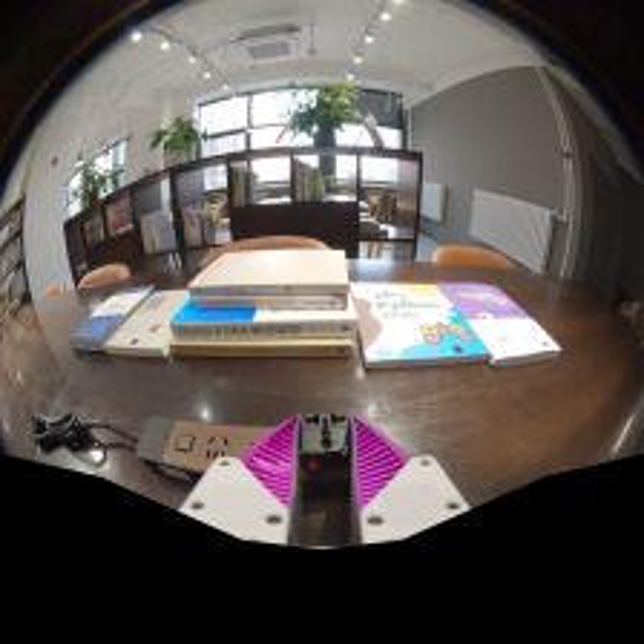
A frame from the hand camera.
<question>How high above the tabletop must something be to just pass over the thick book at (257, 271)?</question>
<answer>9 centimeters</answer>
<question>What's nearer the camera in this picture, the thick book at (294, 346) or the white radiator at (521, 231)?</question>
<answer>The thick book</answer>
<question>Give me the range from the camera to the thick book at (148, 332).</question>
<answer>36 centimeters</answer>
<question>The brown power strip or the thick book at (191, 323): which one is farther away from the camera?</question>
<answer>The thick book</answer>
